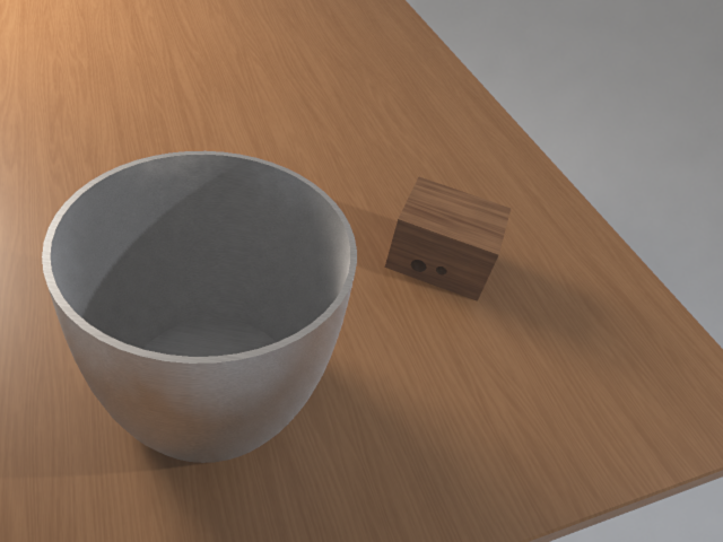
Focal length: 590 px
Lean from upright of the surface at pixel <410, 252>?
0 deg
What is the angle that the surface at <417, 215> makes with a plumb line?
90 deg
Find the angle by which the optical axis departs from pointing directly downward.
45 deg
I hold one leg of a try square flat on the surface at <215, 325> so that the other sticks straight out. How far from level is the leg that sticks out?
90 deg
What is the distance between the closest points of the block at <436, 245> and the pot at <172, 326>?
5.1 in
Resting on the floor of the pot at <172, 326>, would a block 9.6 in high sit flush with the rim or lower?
no
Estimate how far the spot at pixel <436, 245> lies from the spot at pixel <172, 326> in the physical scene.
10.1 in
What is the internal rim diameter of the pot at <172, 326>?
7.1 in
